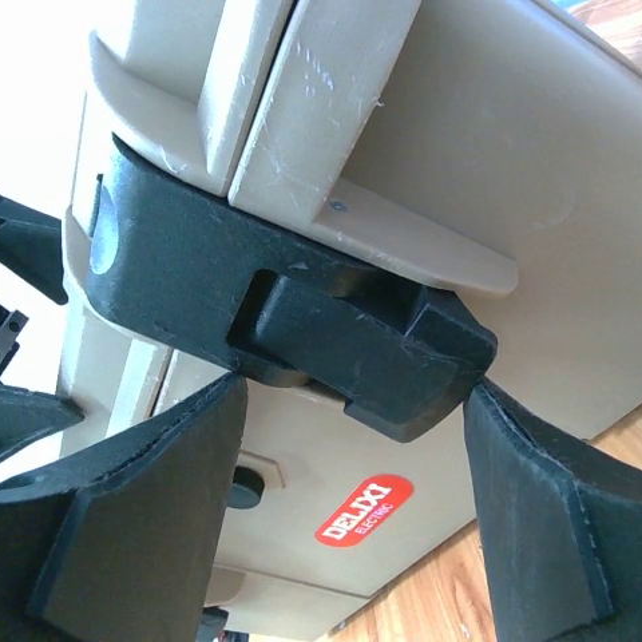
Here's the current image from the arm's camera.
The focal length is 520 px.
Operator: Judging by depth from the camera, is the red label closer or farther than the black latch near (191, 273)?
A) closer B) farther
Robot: B) farther
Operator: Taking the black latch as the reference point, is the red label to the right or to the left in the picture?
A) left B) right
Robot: B) right
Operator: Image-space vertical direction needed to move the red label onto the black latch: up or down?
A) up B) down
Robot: A) up
